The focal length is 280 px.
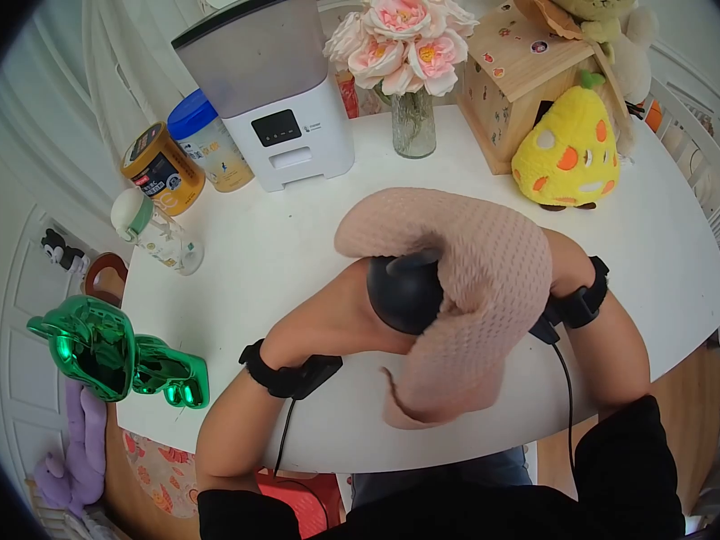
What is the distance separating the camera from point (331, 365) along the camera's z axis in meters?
0.28

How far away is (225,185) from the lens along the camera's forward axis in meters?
0.47

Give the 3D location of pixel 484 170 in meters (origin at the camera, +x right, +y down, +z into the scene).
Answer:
(0.201, -0.162, 0.399)

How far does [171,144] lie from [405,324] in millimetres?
527

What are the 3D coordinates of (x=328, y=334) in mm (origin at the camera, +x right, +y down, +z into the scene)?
(-25, 51, 216)

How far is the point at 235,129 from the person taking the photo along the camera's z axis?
333 mm

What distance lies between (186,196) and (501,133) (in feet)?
1.95

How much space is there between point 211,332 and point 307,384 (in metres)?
0.20

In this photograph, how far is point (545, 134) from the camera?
0.895 feet

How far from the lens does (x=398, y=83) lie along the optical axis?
26.1 centimetres

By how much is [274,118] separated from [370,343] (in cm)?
31.0

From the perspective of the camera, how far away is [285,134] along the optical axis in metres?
0.35

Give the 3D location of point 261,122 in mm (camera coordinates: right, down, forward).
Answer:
(-140, -201, 327)

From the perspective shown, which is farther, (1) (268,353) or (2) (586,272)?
(1) (268,353)

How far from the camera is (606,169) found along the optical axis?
25.3 cm

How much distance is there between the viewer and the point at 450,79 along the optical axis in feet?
0.88

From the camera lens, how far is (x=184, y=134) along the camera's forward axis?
1.137 feet

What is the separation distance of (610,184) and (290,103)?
1.572ft

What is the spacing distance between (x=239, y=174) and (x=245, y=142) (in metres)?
0.11

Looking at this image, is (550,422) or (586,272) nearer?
(586,272)
